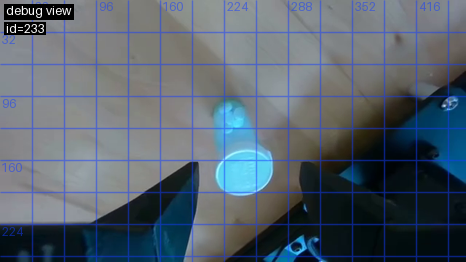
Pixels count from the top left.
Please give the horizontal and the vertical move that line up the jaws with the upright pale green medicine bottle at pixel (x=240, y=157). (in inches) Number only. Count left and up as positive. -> (0.3, 0.2)
